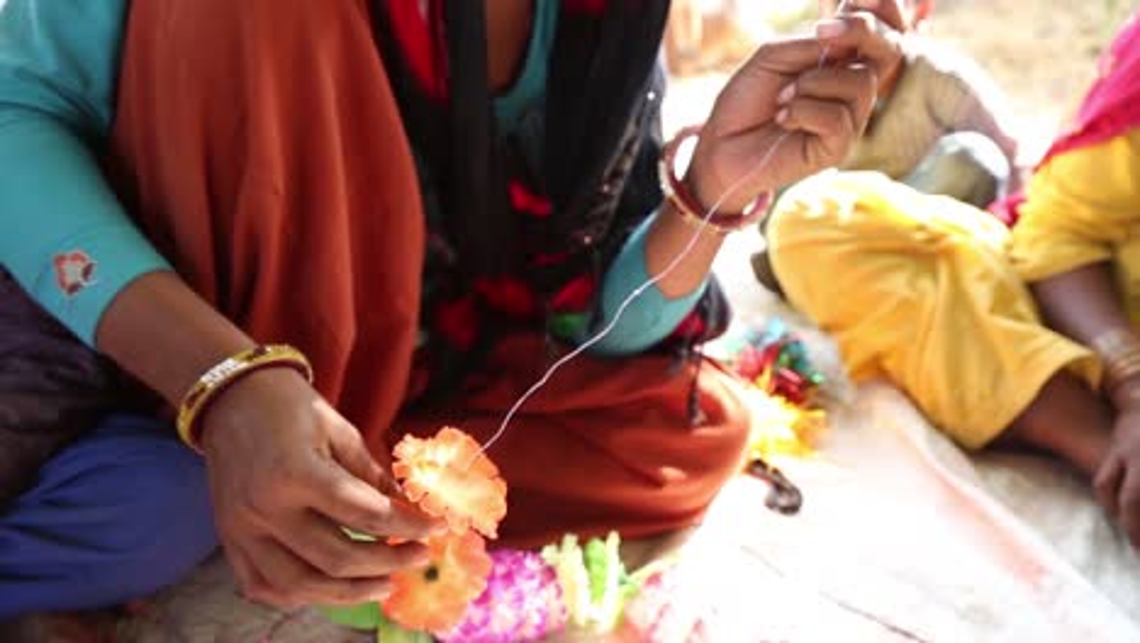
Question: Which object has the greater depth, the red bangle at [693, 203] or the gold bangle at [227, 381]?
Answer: red bangle

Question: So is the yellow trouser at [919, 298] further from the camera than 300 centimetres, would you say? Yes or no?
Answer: No.

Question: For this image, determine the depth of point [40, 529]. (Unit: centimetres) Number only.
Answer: 100.8

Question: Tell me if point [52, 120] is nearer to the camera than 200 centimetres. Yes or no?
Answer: Yes.

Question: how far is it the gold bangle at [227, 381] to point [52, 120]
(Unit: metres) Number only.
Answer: 0.213

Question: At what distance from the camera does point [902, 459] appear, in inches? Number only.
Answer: 51.0

